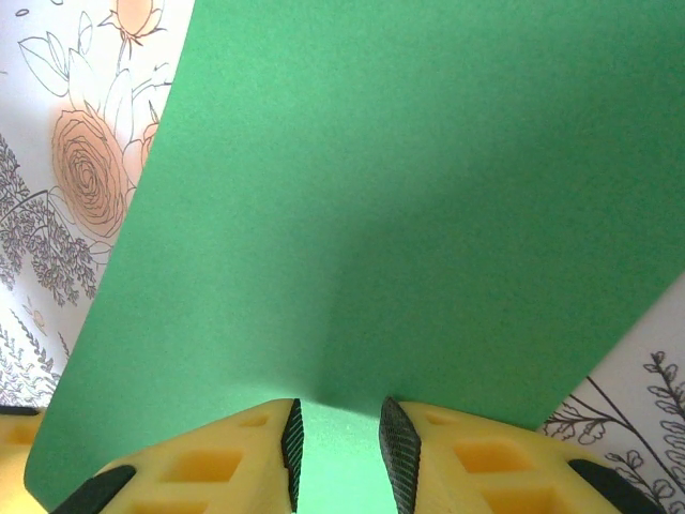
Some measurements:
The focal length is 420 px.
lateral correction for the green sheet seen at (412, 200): right
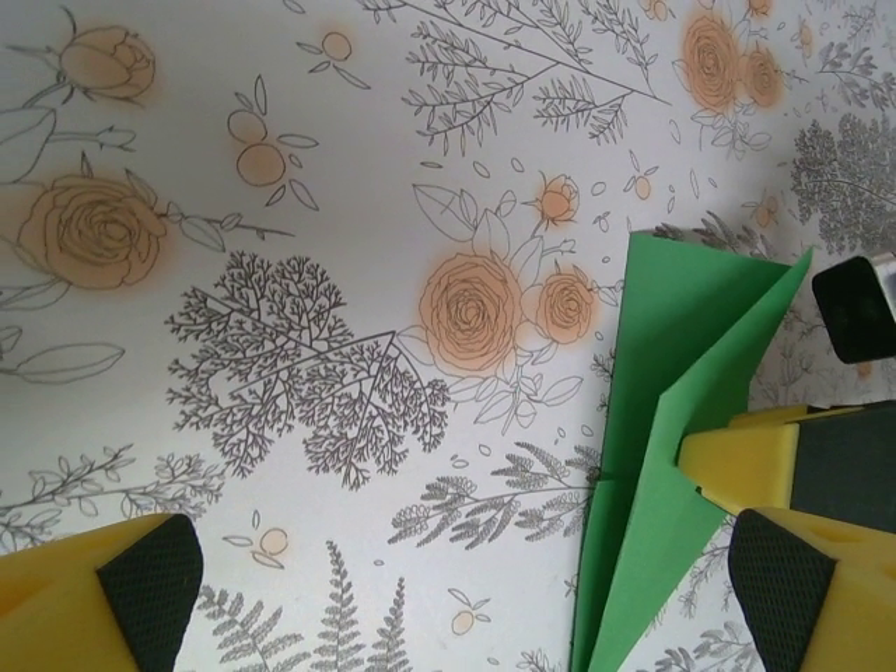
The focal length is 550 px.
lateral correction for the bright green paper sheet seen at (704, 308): right
